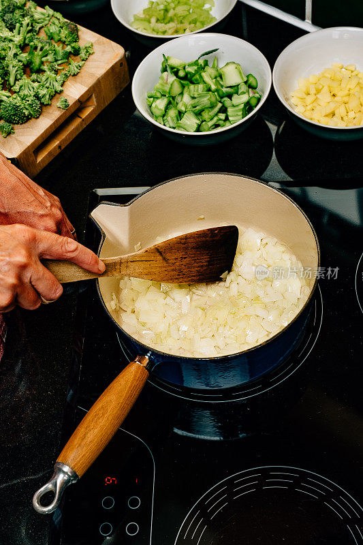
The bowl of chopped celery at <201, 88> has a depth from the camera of 791 mm.
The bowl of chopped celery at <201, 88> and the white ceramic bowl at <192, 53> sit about 67 mm from each other.
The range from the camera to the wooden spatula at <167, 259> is 646 mm.
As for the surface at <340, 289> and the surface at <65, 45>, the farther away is the surface at <65, 45>.
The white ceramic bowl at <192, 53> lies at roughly 835 mm from the camera.
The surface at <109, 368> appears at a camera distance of 673 mm.
